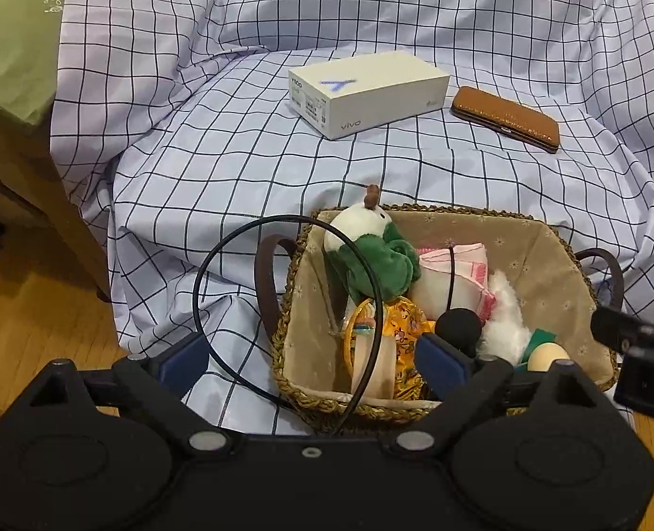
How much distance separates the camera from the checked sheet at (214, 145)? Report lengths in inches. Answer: Approx. 14.2 in.
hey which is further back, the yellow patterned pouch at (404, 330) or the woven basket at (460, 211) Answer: The woven basket.
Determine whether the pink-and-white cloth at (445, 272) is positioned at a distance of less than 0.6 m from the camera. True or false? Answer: True.
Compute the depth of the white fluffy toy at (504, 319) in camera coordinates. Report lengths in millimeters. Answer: Approx. 251 mm.
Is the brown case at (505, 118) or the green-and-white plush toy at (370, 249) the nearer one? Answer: The green-and-white plush toy.
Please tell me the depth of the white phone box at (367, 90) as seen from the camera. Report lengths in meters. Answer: Approx. 0.332 m.
